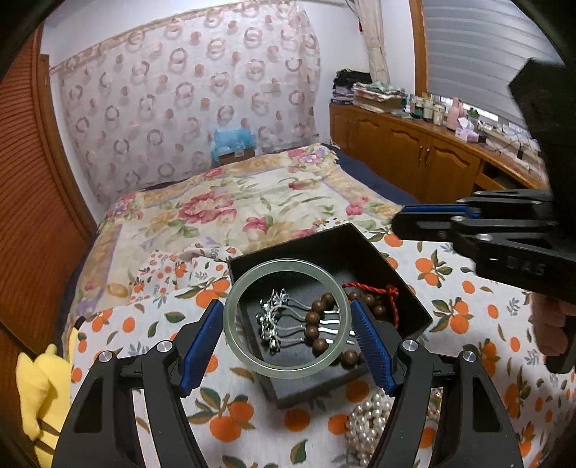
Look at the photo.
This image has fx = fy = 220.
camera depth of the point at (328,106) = 1851mm.
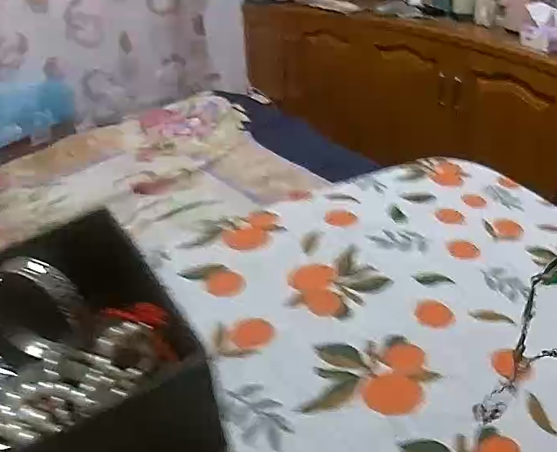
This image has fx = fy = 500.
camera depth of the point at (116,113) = 1986mm.
